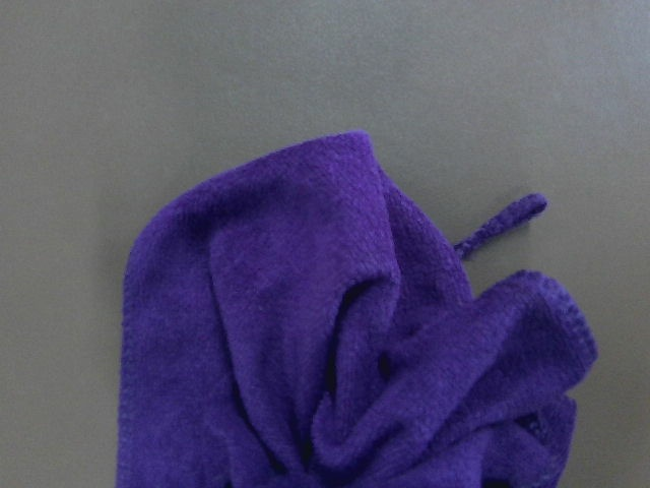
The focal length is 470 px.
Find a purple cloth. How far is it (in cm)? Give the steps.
Pixel: (312, 345)
Endpoints: (123, 309), (578, 309)
Apparent size = 578 - 123 = 455 px
Physical size: about 13.1 cm
Distance from the camera = focal length * physical size / apparent size = 470 * 13.1 / 455 = 13.5 cm
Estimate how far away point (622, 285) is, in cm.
17.5
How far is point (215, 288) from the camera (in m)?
0.142
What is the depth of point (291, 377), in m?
0.134
